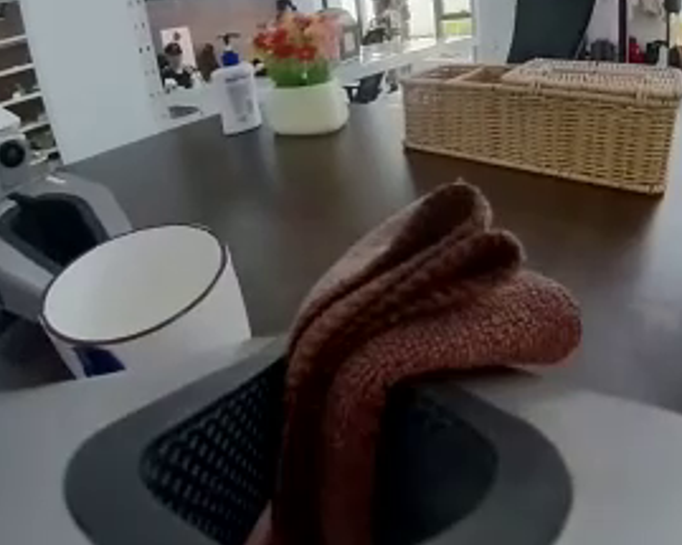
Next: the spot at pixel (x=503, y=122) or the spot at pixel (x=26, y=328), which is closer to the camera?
The spot at pixel (x=26, y=328)

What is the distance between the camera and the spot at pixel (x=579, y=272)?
254 mm

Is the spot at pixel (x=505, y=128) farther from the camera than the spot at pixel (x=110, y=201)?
Yes

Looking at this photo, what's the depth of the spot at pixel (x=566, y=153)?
345 mm

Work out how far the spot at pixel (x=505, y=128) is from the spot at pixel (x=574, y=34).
1101 mm

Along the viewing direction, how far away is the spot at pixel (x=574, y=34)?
1016 mm

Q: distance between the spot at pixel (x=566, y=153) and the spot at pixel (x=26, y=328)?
515 mm

